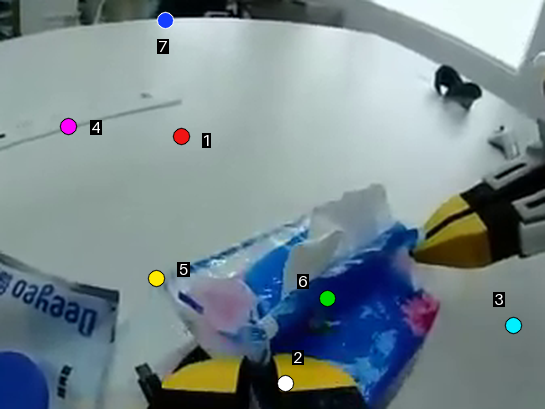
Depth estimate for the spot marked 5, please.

21.3 cm.

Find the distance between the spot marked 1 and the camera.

35.9 cm.

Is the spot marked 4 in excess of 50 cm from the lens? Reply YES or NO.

NO.

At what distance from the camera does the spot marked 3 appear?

24.6 cm.

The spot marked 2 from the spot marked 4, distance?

36.5 cm.

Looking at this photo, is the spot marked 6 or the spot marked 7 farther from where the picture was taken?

The spot marked 7.

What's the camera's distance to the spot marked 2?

8.9 cm.

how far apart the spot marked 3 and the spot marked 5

31.0 cm.

